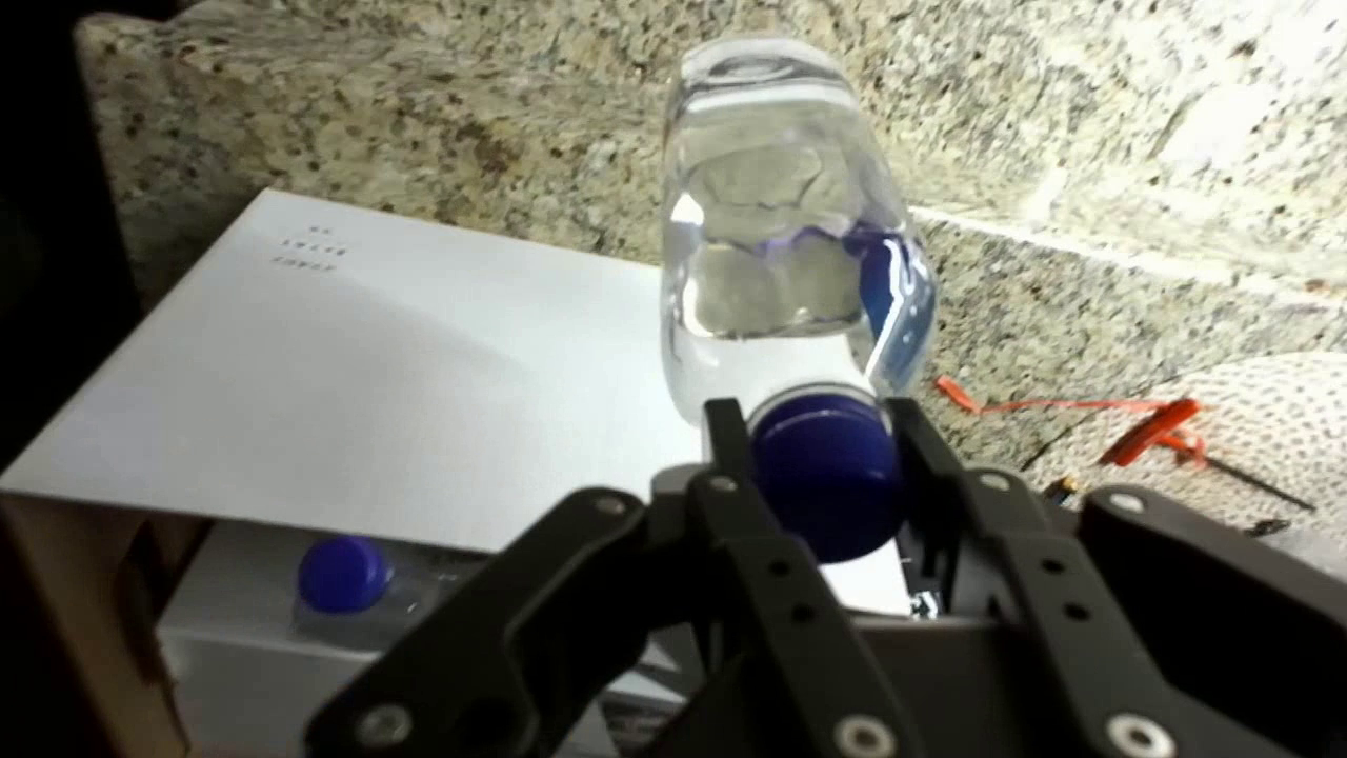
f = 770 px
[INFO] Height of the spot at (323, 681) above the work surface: 0.221 meters
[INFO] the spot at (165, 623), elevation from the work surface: 0.219 meters
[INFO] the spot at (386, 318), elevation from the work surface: 0.115 meters
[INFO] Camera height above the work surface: 0.462 meters
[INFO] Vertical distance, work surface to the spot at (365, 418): 0.194 meters
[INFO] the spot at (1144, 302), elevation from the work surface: 0.000 meters
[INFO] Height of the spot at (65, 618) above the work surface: 0.255 meters
